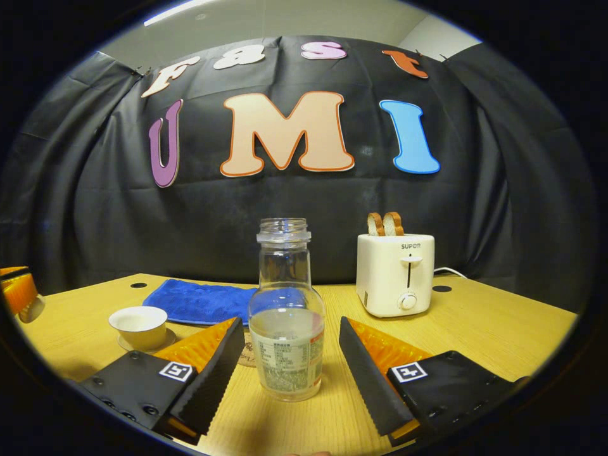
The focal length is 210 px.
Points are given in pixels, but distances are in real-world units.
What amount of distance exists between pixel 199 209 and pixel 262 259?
0.508m

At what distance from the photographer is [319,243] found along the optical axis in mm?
529

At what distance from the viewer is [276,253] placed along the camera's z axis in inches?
5.22

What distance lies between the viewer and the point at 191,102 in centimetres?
53.2

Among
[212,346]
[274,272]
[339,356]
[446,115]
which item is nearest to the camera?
[212,346]

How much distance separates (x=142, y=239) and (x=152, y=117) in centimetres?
57.0

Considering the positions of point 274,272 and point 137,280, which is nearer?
point 274,272

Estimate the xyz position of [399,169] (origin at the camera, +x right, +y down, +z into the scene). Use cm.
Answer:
(26.1, -18.2, 48.7)

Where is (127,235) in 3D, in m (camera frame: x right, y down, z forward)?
(-0.630, 0.027, 0.516)

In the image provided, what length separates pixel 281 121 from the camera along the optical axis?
1.638 feet

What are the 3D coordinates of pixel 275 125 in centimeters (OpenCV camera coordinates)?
(-7.7, -33.0, 50.1)

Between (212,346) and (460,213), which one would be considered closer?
(212,346)

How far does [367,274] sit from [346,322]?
0.230m

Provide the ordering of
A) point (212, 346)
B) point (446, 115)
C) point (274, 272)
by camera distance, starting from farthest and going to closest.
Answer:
1. point (446, 115)
2. point (274, 272)
3. point (212, 346)

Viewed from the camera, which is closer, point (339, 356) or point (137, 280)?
point (339, 356)

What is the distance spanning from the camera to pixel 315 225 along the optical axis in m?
0.524

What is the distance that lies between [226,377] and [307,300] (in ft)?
0.263

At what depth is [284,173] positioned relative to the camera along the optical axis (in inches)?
20.34

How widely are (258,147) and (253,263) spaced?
14.70 inches

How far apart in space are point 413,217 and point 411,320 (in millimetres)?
315

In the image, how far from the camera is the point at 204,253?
1.862 ft

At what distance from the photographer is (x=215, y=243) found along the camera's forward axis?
21.97 inches

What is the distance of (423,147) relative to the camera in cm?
47.5
